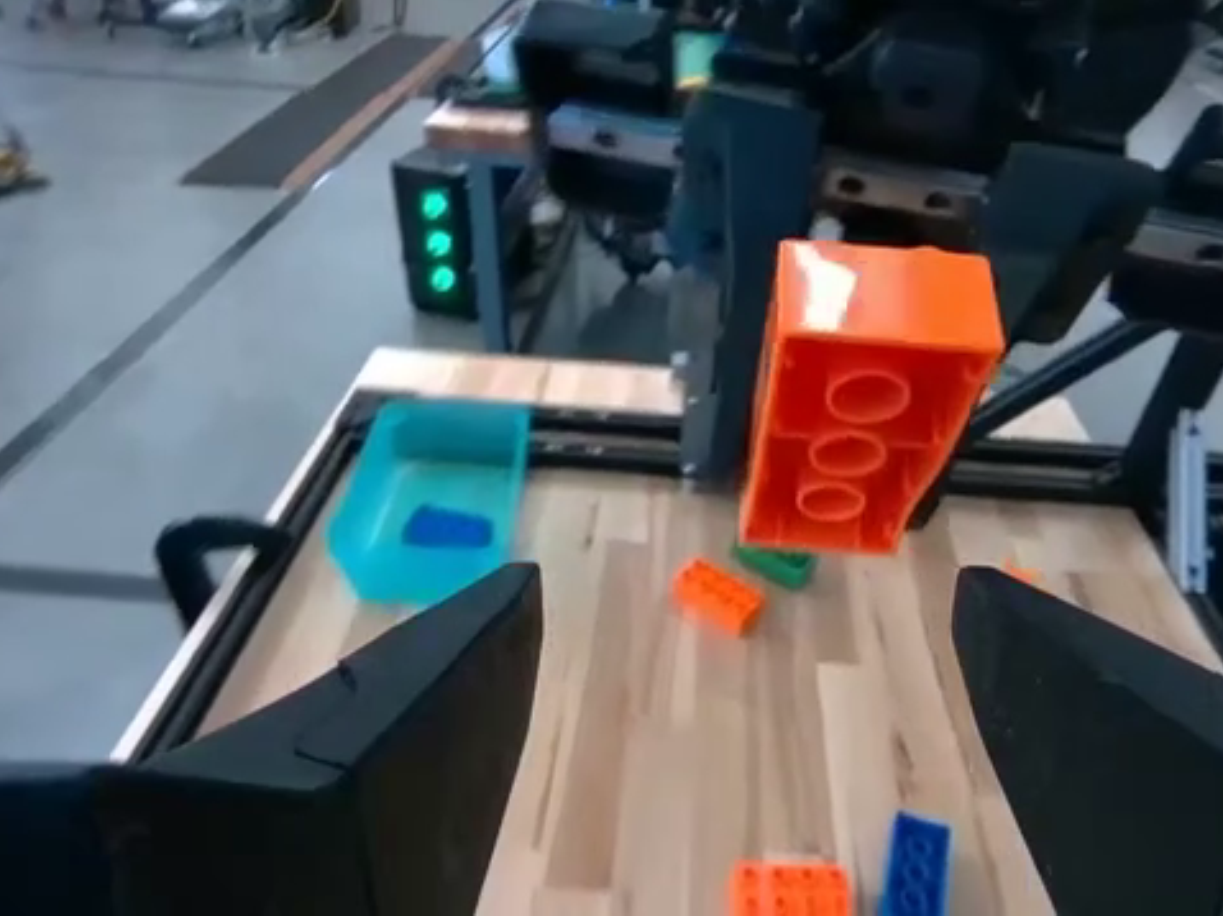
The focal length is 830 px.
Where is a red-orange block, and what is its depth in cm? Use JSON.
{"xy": [883, 344], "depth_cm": 11.0}
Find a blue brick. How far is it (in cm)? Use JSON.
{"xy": [919, 848], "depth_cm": 47.1}
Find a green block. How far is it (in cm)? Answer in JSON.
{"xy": [789, 571], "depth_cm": 64.6}
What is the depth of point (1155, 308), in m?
0.202
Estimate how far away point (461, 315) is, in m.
2.597
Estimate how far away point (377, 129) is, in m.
3.995
